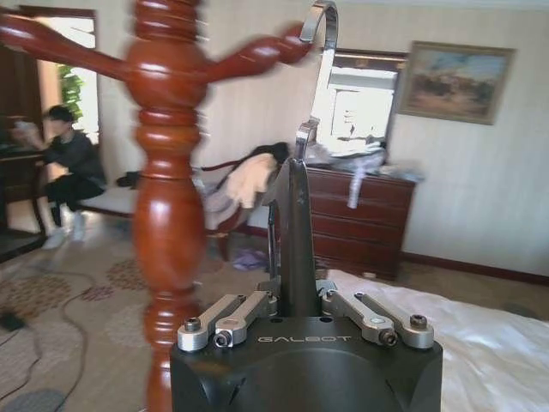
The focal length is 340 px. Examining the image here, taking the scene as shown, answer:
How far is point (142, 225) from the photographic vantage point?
342 mm

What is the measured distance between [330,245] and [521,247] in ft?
6.037

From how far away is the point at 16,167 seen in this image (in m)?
2.598

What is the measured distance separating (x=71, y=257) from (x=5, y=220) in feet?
2.163

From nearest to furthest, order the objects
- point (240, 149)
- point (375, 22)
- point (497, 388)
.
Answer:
point (497, 388) < point (375, 22) < point (240, 149)

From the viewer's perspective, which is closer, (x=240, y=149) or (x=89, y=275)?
(x=89, y=275)

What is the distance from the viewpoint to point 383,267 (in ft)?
9.868

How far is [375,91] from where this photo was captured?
3.052 m

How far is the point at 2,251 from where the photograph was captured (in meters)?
2.598

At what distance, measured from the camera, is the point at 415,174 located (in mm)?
2771

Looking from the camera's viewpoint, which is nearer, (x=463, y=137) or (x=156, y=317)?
(x=156, y=317)

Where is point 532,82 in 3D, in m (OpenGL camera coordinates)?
(2.153, 1.069, -2.820)

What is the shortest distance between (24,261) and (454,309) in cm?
298.1

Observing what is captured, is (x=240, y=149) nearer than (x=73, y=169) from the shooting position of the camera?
No

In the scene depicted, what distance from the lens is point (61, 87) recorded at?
3883 mm

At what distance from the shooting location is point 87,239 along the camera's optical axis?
10.312 ft

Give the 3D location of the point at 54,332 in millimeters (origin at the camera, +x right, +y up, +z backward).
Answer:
(-1267, -701, -1911)

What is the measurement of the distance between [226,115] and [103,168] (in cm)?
130.8

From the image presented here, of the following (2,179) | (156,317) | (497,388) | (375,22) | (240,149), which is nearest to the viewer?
(156,317)

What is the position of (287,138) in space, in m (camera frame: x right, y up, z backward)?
(0.116, 0.714, -3.382)

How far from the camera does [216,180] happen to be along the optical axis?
351.0 centimetres

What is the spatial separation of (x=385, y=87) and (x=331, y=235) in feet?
4.657

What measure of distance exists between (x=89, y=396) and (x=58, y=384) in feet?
0.585
